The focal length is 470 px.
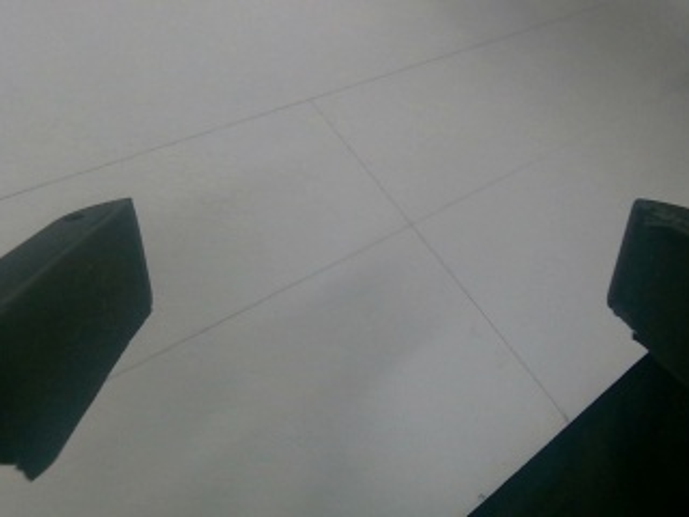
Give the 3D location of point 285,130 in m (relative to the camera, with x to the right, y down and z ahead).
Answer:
(-0.031, -0.066, 0.242)

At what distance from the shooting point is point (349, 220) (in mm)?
220

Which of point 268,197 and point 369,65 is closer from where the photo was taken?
point 268,197

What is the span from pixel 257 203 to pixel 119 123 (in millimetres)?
79

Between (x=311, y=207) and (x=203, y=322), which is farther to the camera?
(x=311, y=207)

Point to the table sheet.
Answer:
[324,216]

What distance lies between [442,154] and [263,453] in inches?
6.84

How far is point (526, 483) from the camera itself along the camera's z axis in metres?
0.17

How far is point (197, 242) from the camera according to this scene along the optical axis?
0.20m

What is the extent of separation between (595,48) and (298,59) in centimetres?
21.9

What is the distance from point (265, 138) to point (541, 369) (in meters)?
0.17

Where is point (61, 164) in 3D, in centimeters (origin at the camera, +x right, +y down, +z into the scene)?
(-12.6, -4.2, 20.8)

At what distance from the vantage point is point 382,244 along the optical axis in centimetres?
21.6

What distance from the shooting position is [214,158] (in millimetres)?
225

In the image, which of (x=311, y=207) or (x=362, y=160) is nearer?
(x=311, y=207)

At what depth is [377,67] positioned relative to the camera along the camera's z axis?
0.28 m

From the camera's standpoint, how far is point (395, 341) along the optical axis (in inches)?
7.61

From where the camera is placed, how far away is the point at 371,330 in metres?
0.19
